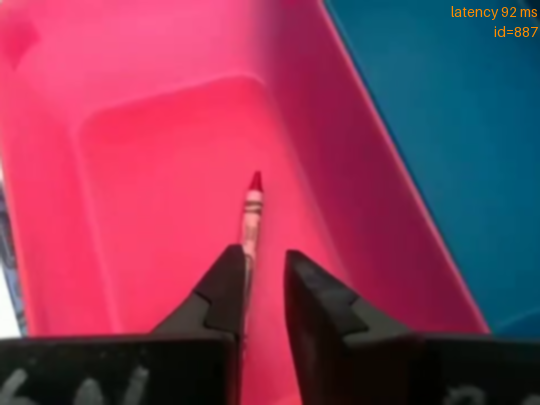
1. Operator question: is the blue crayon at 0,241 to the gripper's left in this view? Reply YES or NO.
YES.
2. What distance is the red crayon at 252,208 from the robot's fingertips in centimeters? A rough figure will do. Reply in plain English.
The distance separating the red crayon at 252,208 from the fingertips is 8 cm.
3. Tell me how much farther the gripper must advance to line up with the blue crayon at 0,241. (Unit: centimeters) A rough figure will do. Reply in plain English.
In the pointing direction, the distance still to close between the jaws and the blue crayon at 0,241 is 6 cm.
